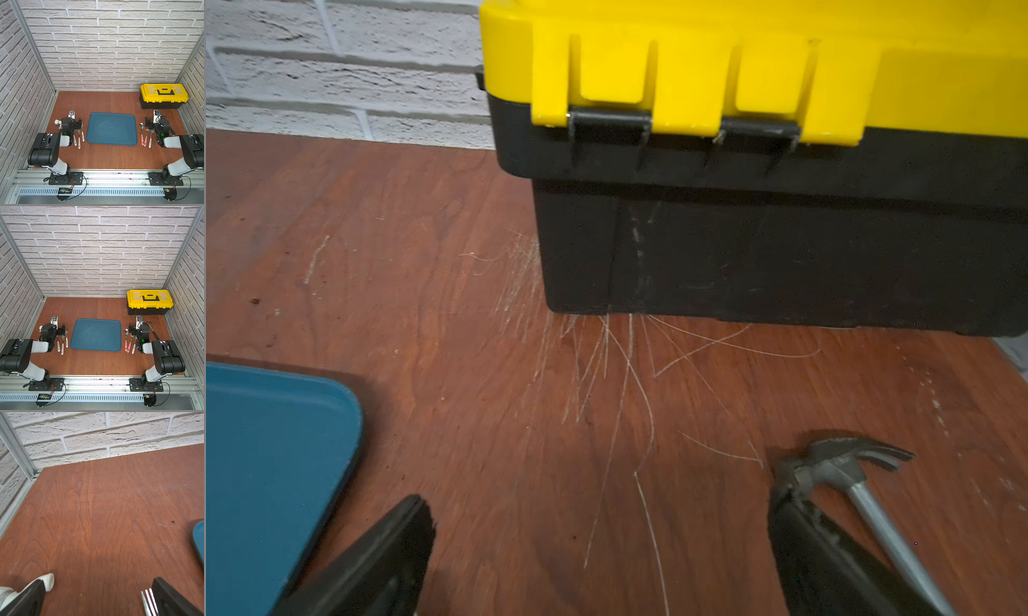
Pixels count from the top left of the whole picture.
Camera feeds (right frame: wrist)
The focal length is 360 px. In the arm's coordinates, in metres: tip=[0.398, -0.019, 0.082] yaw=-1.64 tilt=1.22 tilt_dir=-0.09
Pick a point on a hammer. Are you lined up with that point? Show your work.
Hammer: pixel (844, 466)
Where the gripper would land if lowered straight down: (599, 568)
Error right in the image ≈ 0.109 m
Error up in the image ≈ 0.036 m
Image right, in the arm's axes = (cos(yaw), sin(yaw)) = (cos(-1.64), sin(-1.64)) = (-0.069, -0.998)
Image up, in the arm's axes = (-sin(yaw), cos(yaw)) = (0.998, -0.069)
Move = error right × image right + error up × image up = 0.109 × (-0.069, -0.998) + 0.036 × (0.998, -0.069) = (0.028, -0.111) m
Target = tip + move = (0.398, -0.019) + (0.028, -0.111) = (0.426, -0.130) m
Distance to move = √(0.028² + (-0.111)²) = 0.114 m
Lined up (within 0.02 m)? 0.114 ≥ 0.02, so no
